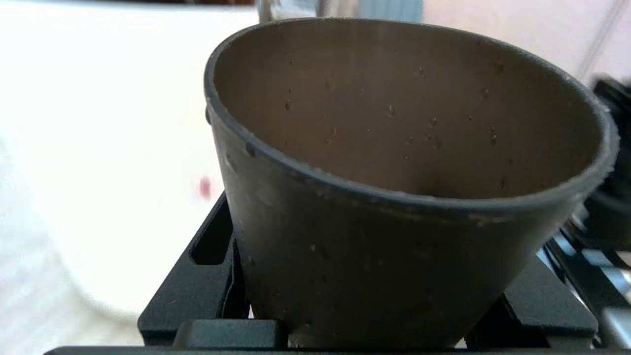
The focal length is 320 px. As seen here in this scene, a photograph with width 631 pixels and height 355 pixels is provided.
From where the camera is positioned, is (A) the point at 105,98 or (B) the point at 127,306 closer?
(A) the point at 105,98

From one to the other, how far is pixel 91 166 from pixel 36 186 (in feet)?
0.260

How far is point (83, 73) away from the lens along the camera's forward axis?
0.664 ft

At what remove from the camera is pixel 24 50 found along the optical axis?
0.671 feet

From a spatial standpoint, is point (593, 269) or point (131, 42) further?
point (593, 269)

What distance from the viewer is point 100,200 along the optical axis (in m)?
0.270

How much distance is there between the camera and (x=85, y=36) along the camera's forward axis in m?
0.188

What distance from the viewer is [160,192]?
24.6cm

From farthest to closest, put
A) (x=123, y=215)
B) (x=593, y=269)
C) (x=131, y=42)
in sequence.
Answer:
1. (x=593, y=269)
2. (x=123, y=215)
3. (x=131, y=42)

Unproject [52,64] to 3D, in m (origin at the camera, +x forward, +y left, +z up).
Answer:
(0.205, 0.170, 0.076)

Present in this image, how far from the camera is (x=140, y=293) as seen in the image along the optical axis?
1.069ft

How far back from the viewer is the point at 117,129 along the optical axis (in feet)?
0.729

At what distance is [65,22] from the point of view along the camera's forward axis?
0.617 ft

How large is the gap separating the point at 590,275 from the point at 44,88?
0.597 metres

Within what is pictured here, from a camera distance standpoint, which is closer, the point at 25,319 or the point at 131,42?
the point at 131,42

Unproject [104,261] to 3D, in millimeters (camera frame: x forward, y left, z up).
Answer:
(316, 211, -79)

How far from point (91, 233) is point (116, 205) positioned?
2.28 inches

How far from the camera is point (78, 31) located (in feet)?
0.617

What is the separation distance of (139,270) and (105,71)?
197mm

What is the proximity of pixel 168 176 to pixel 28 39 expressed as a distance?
0.384ft

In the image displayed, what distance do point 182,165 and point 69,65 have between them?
0.091 metres

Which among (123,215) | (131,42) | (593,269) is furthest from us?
(593,269)

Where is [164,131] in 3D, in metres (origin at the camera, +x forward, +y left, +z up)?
(0.214, 0.101, 0.034)
